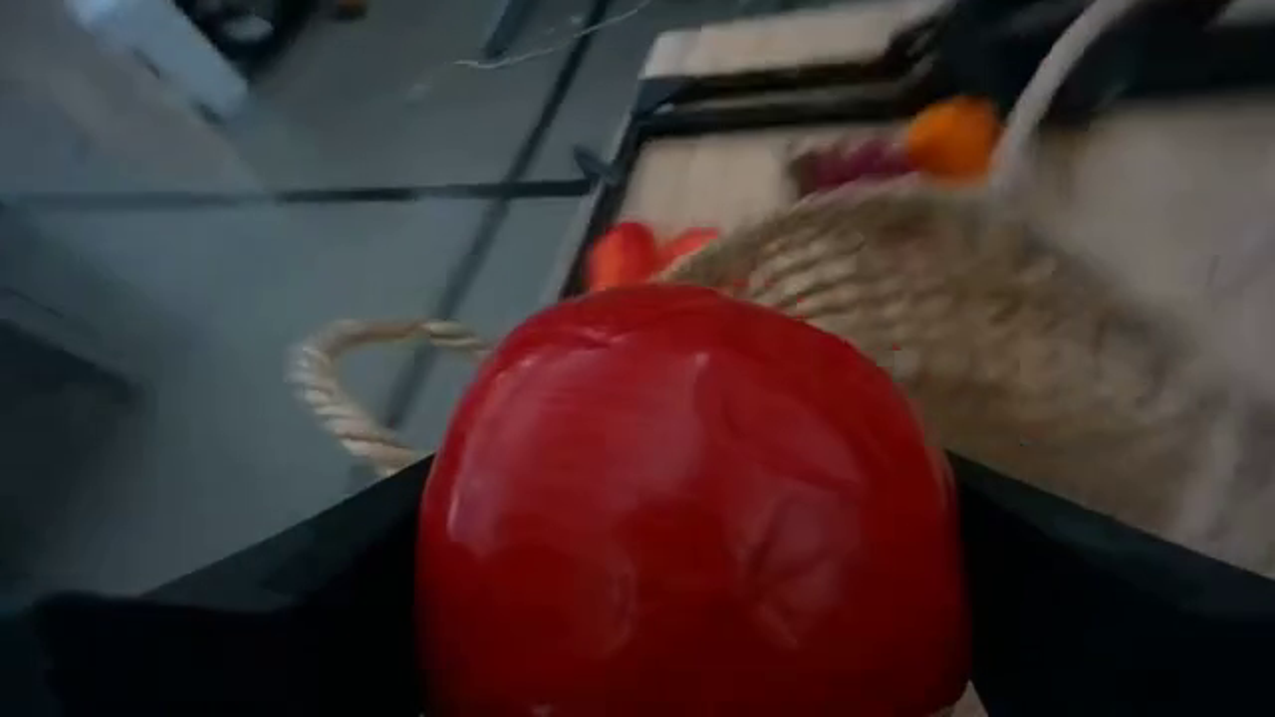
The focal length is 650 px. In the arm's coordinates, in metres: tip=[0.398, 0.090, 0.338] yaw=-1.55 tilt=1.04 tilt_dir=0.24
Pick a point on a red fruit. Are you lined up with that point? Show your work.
Red fruit: pixel (686, 496)
Spot straight below the gripper: (701, 477)
Error right in the picture ≈ 0.008 m (measured parallel to the ground, though from here the point appears left of the landing spot)
Error up in the picture ≈ -0.021 m
Picture right, in the arm's axes = (cos(yaw), sin(yaw)) = (cos(-1.55), sin(-1.55)) = (0.021, -1.000)
Picture up, in the arm's axes = (-sin(yaw), cos(yaw)) = (1.000, 0.021)
Move = error right × picture right + error up × picture up = 0.008 × (0.021, -1.000) + (-0.021) × (1.000, 0.021) = (-0.021, -0.008) m
Target = tip + move = (0.398, 0.090) + (-0.021, -0.008) = (0.377, 0.082) m
Length of the move = √((-0.021)² + (-0.008)²) = 0.022 m
Lined up (within 0.02 m)? 0.022 ≥ 0.02, so no
